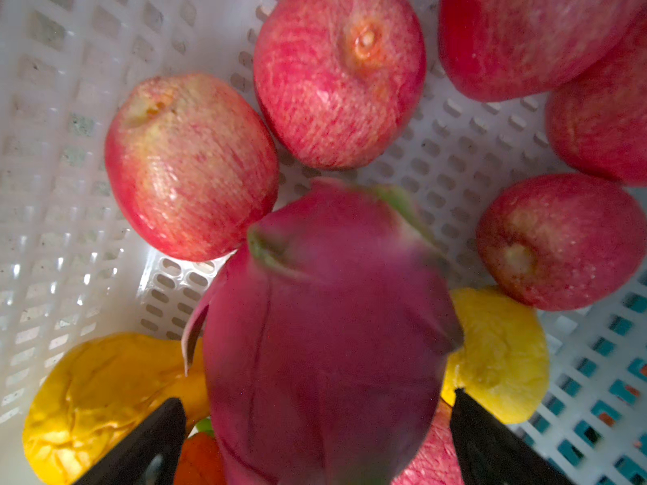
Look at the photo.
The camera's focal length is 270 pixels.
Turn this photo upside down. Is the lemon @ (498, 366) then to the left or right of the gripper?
Left
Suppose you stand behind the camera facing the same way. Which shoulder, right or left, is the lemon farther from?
Left
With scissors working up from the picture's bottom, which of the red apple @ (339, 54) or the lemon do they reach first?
The lemon
